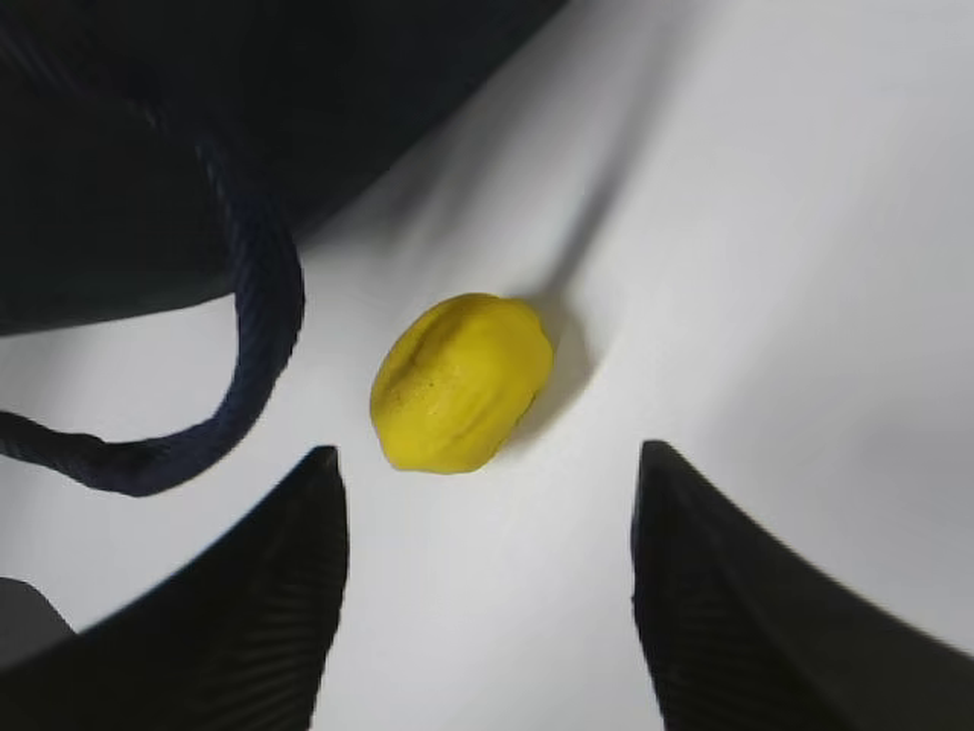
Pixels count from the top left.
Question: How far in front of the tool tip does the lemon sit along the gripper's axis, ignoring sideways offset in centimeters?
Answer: 9.8cm ahead.

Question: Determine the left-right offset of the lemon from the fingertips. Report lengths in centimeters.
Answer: For the lemon: 0.7cm left.

